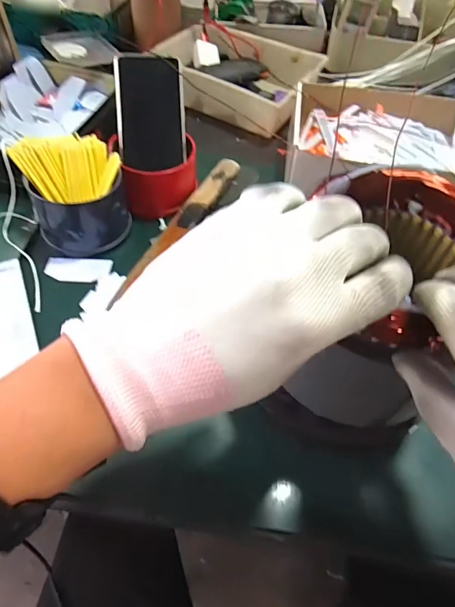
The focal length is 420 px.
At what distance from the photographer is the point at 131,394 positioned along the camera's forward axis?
0.177m

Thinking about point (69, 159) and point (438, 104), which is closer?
point (69, 159)

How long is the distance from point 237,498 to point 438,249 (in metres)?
0.253

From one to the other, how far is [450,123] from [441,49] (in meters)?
0.236

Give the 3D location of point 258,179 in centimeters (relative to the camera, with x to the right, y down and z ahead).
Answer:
(4.2, -17.1, 57.2)

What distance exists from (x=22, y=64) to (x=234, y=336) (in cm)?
60.8

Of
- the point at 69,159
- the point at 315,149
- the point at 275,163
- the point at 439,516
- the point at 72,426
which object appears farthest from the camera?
the point at 275,163

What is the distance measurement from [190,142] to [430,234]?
12.38 inches

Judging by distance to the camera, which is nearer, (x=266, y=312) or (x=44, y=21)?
(x=266, y=312)

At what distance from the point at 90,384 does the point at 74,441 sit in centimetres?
2.3

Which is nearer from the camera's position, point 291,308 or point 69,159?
point 291,308

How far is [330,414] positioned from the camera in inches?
12.91

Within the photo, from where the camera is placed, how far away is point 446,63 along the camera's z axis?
712mm

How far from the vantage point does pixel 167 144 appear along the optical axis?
0.505m

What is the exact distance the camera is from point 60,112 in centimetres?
58.0

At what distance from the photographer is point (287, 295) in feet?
0.564

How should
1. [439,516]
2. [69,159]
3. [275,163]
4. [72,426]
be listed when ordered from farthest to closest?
1. [275,163]
2. [69,159]
3. [439,516]
4. [72,426]

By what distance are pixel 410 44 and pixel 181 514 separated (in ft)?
2.583

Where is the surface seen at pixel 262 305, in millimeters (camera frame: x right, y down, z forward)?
(14, 1, 172)

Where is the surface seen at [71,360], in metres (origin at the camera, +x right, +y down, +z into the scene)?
(-0.066, 0.024, 0.176)

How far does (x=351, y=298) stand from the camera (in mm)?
182

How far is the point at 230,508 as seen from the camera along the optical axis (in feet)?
1.120

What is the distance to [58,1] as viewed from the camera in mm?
714
